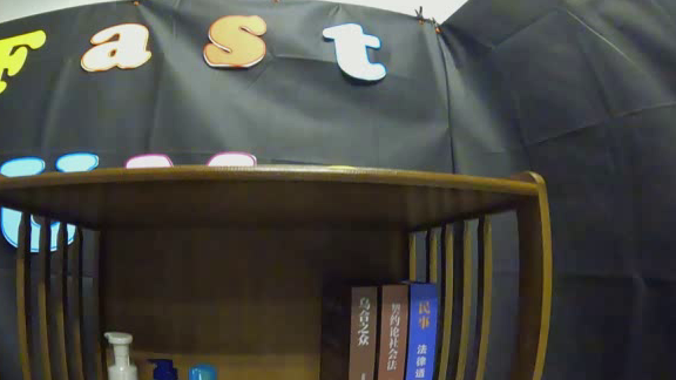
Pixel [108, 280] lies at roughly 56.1 cm from the camera.
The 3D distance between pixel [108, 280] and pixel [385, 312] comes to 46.8 cm.
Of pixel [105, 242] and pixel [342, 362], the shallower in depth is pixel [342, 362].
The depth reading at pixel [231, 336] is 58.5 cm.
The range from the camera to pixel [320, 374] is 59.0 cm.
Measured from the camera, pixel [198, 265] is 60.8 cm away.
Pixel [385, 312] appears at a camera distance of 48.7 cm.
